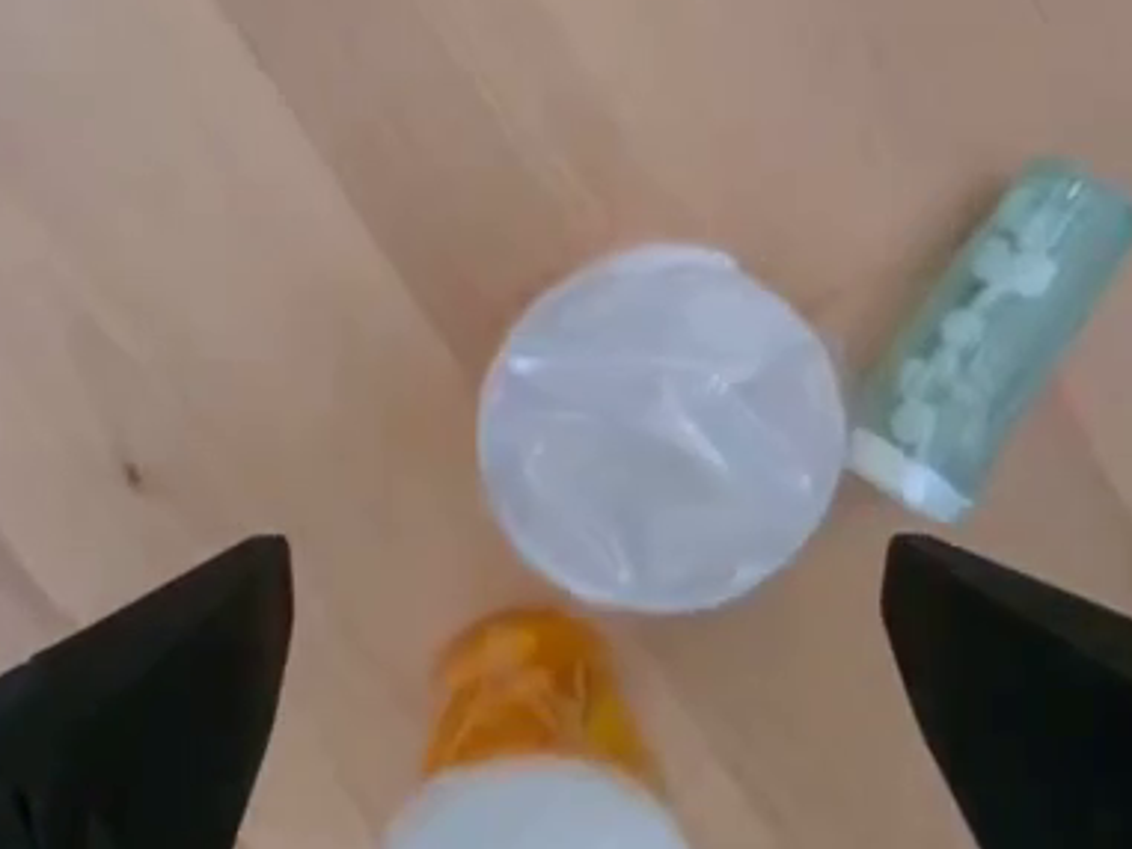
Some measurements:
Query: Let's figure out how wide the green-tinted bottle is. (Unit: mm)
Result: About 25 mm
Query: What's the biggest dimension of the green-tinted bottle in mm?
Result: About 67 mm
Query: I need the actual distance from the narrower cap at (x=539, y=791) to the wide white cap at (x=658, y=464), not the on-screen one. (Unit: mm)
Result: About 48 mm
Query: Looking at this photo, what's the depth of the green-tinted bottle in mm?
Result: About 168 mm
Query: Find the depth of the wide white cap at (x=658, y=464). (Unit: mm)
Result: About 119 mm
